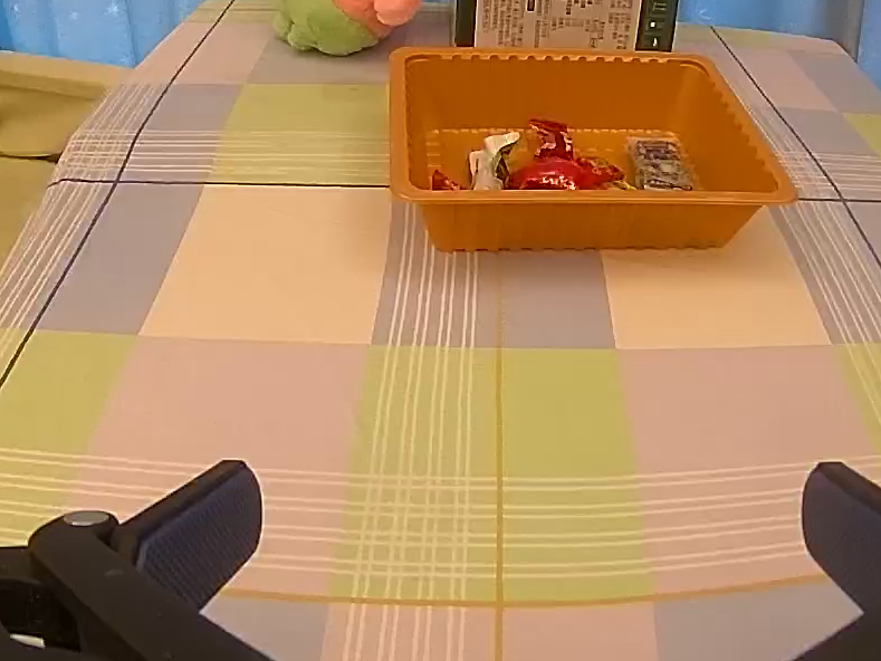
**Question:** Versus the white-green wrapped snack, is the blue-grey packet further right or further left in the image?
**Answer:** right

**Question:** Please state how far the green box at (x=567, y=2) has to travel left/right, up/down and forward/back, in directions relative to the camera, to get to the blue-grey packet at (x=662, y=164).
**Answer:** right 6.9 cm; down 16.1 cm; back 9.5 cm

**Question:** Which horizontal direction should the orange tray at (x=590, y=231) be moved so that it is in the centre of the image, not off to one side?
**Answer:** left

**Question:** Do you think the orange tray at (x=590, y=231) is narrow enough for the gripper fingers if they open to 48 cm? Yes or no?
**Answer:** yes

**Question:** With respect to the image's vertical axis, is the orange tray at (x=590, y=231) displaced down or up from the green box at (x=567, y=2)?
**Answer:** down

